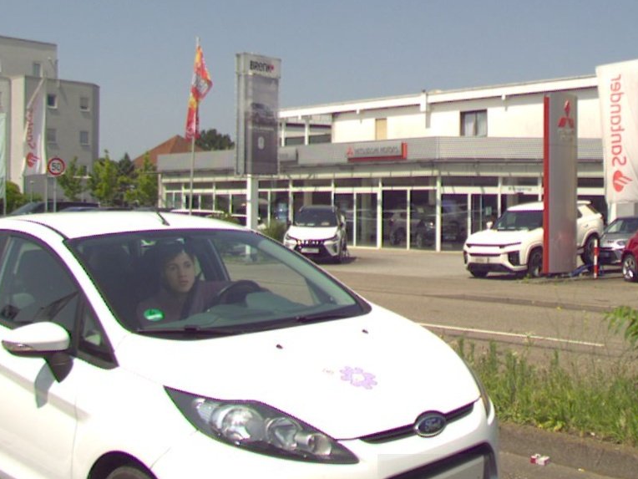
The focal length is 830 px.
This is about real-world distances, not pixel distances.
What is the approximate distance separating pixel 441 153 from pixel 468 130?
609cm

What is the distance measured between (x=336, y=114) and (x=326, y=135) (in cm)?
748

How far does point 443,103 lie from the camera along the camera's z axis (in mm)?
37315

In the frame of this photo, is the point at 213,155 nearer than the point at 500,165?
No

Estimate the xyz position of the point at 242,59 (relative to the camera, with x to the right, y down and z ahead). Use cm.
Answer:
(-233, -551, 2625)

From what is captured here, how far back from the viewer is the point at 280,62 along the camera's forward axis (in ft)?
89.1

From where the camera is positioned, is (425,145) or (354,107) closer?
(425,145)

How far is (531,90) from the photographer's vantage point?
33.8m

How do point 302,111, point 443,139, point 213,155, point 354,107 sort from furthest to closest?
point 213,155 → point 302,111 → point 354,107 → point 443,139

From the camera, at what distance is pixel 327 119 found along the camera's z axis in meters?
45.4

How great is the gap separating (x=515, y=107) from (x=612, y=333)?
24.9m

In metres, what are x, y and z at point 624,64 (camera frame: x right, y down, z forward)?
(8.81, -4.87, 23.06)

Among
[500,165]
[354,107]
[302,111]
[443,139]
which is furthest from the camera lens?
[302,111]

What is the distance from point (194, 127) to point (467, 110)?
1398 cm

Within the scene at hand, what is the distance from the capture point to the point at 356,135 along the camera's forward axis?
42.0 m

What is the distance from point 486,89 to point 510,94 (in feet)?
4.13

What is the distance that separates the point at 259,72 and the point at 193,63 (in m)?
2.35

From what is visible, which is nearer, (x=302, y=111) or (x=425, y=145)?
(x=425, y=145)

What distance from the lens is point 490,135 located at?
35.7 meters

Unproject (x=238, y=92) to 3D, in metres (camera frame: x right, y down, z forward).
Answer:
(-2.49, -4.57, 26.60)

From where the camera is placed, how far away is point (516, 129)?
34724 mm

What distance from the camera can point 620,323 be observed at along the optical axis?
12362mm

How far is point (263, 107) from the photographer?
88.3 feet
